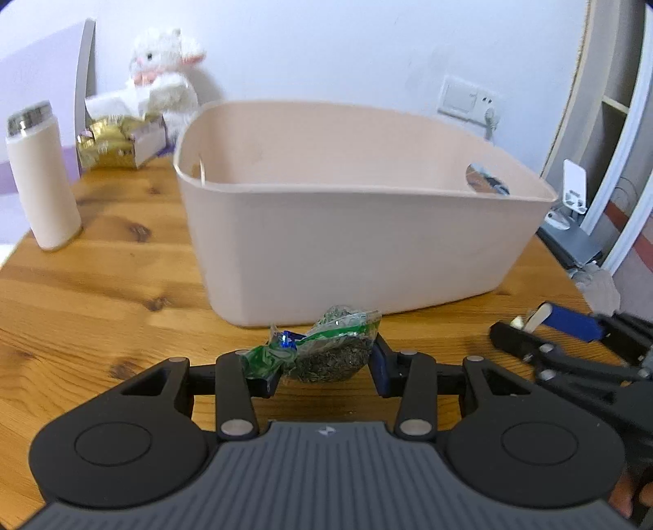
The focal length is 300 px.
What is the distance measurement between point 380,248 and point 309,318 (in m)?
0.07

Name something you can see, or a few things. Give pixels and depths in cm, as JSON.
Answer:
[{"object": "beige bin", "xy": [367, 245], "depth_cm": 15.5}]

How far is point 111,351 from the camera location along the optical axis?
17.4cm

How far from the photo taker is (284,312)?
0.623 ft

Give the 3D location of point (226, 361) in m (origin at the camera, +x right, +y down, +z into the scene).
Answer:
(-0.033, 0.032, 0.094)

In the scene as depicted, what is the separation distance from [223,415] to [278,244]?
0.09 m

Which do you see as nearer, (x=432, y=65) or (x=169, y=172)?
(x=169, y=172)

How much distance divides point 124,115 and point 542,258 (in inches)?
26.17

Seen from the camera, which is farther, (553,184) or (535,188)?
(553,184)

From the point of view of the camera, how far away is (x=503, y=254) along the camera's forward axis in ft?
0.69

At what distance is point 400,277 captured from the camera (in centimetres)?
18.6

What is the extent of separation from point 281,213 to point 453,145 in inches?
11.39

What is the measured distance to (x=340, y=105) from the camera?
29.0cm

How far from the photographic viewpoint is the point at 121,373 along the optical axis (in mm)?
164

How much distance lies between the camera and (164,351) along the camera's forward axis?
0.18 meters

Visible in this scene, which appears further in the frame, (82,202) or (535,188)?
(82,202)

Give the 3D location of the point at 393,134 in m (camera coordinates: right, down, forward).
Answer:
(0.077, -0.154, 0.328)

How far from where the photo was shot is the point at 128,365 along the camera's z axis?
170 mm
